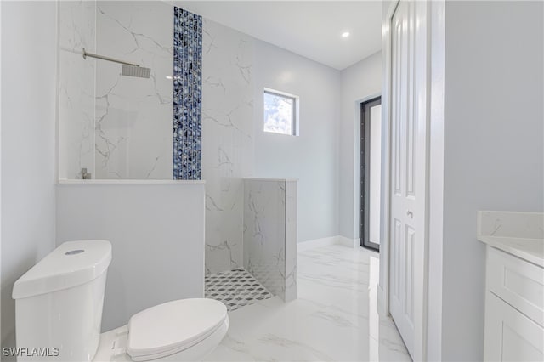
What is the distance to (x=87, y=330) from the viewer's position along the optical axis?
0.78 metres

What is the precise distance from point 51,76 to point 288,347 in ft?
6.44

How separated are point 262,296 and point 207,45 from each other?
2.63m

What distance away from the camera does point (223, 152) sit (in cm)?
274

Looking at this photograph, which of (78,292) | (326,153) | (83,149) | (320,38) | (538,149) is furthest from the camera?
(326,153)

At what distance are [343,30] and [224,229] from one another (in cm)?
269

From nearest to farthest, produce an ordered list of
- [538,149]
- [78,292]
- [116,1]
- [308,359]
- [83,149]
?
1. [78,292]
2. [538,149]
3. [308,359]
4. [83,149]
5. [116,1]

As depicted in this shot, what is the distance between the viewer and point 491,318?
3.01ft

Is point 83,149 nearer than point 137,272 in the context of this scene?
No

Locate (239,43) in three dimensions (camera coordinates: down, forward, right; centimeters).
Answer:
(-163, 283, -39)

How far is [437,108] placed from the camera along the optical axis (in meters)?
1.05

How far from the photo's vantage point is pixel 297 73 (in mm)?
3383

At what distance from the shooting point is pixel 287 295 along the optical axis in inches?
79.1

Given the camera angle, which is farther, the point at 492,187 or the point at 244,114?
the point at 244,114

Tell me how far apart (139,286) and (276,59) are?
9.76ft

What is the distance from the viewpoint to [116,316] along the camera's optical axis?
1.37m

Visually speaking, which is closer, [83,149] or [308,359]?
[308,359]

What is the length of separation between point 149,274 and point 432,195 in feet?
5.21

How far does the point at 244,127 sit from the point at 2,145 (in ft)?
7.47

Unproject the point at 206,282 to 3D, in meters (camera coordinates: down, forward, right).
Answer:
(1.02, 2.41, -0.66)

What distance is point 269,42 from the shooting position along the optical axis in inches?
121

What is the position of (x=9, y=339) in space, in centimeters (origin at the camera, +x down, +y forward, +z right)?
(52, 78, -86)

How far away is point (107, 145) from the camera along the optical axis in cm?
215
